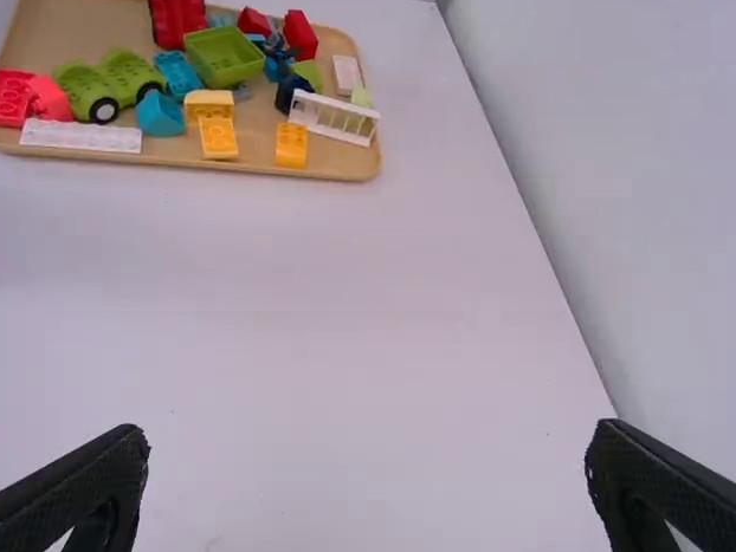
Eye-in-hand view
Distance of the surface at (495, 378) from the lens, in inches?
17.0 inches.

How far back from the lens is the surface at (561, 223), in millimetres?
553 millimetres.

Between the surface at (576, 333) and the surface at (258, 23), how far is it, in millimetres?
514 millimetres.

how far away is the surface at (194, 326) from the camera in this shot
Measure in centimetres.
37.5 centimetres.

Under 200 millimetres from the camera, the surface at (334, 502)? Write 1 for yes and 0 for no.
0

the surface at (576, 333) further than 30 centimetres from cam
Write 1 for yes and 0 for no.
1

